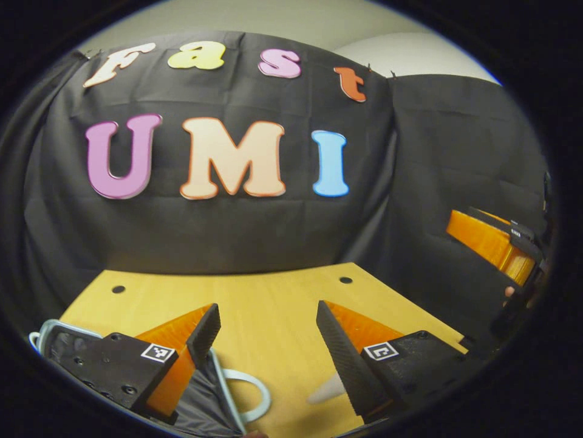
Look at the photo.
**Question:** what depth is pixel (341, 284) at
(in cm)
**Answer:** around 66.3 centimetres

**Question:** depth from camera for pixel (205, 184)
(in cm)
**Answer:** around 54.9 centimetres

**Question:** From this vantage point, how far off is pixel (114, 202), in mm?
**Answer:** around 434 millimetres

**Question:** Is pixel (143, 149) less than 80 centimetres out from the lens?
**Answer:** yep

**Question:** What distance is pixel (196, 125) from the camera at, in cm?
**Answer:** around 48.4 centimetres

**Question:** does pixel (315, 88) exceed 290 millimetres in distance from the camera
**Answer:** yep

